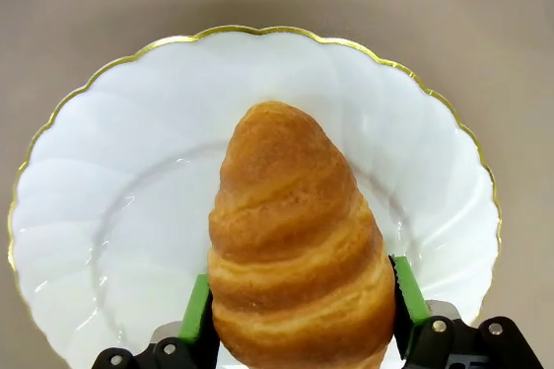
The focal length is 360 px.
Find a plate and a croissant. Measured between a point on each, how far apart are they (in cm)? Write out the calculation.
Plate: pixel (106, 167), depth: about 11.8 cm
Croissant: pixel (293, 237), depth: about 10.0 cm
Difference across the image: about 6.8 cm
Depth difference = 11.8 - 10.0 = 1.8 cm
Straight-line distance = sqrt(difference across the image^2 + depth difference^2) = sqrt(6.8^2 + 1.8^2) = 7.0 cm
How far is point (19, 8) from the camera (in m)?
0.10
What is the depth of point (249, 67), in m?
0.11
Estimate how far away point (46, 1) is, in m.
0.10
